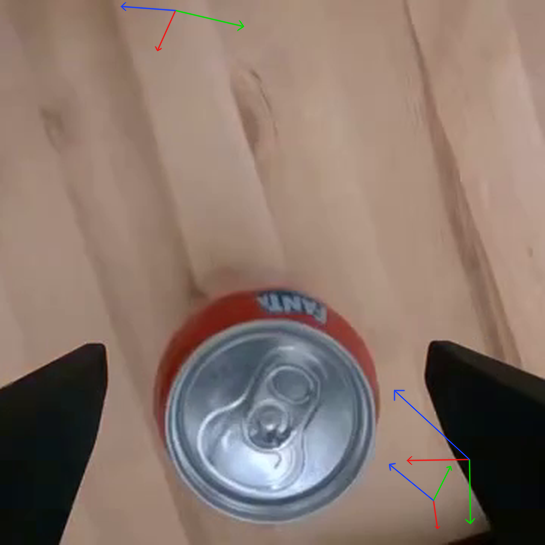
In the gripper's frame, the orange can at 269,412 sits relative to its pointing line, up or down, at 0.017m down.
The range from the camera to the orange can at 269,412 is 0.118m.
